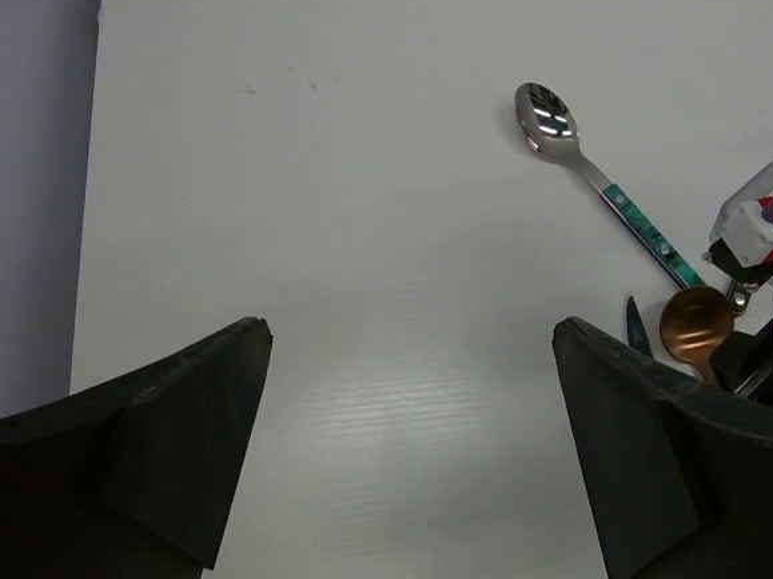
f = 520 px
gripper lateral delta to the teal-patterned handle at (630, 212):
15 centimetres right.
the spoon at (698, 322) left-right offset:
17 centimetres right.
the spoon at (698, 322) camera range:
32 centimetres.
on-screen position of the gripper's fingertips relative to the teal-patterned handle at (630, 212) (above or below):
Below.
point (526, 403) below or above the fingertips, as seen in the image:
Below.
